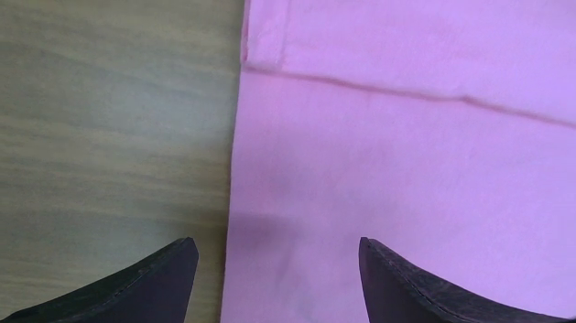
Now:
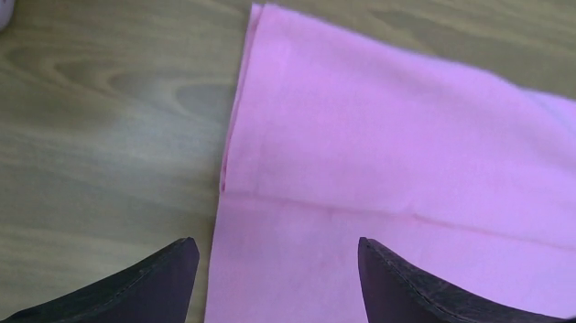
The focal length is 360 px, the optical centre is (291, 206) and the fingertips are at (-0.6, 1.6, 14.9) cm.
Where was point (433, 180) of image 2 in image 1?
[488, 55]
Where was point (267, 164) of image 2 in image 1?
[295, 32]
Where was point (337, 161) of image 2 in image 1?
[376, 30]
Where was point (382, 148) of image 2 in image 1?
[428, 15]
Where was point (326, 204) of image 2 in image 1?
[364, 84]
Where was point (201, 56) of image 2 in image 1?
out of view
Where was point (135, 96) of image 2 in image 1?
out of view
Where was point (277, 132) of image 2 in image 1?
out of view
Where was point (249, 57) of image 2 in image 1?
out of view
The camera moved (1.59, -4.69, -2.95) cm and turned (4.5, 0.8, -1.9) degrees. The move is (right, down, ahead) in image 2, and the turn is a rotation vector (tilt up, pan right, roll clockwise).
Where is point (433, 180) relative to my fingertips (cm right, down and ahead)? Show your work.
Same point in image 1: (488, 55)
Lens distortion: small
With the camera's turn undone = (488, 55) rotated by (-4.5, -0.8, 1.9) degrees = (480, 94)
Parallax in y = 94 - 180 = -86 px
Pixels from centre = 94 - 206 = -112 px
Depth = (focal length · move down - pixels from centre · move ahead) / parallax = (360 · (-4.69) - (-112) · (-2.95)) / (-86) = (-1688.4 - 330.4) / (-86) = -2018.8 / (-86) = 23.5 cm
Right of the camera = (x - centre x) · depth / focal length = (433 - 291) · 23.5 / 360 = 9.3 cm
Down from the camera = (y - centre y) · depth / focal length = (180 - 206) · 23.5 / 360 = -1.7 cm
Offset = (right, down, depth) - fingertips = (9.3, -1.7, 23.5) - (-0.6, 1.6, 14.9) = (9.9, -3.3, 8.6) cm
Between the fingers? no
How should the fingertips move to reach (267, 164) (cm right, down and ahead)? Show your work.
Same point in image 1: (295, 32)
Lens distortion: small
With the camera's turn undone = (295, 32) rotated by (-4.5, -0.8, 1.9) degrees = (295, 66)
Parallax in y = 66 - 164 = -98 px
Pixels from centre = 66 - 206 = -140 px
Depth = (focal length · move down - pixels from centre · move ahead) / parallax = (360 · (-4.69) - (-140) · (-2.95)) / (-98) = (-1688.4 - 413) / (-98) = -2101.4 / (-98) = 21.4 cm
Right of the camera = (x - centre x) · depth / focal length = (267 - 291) · 21.4 / 360 = -1.4 cm
Down from the camera = (y - centre y) · depth / focal length = (164 - 206) · 21.4 / 360 = -2.5 cm
Offset = (right, down, depth) - fingertips = (-1.4, -2.5, 21.4) - (-0.6, 1.6, 14.9) = (-0.8, -4.1, 6.5) cm
Between the fingers? no
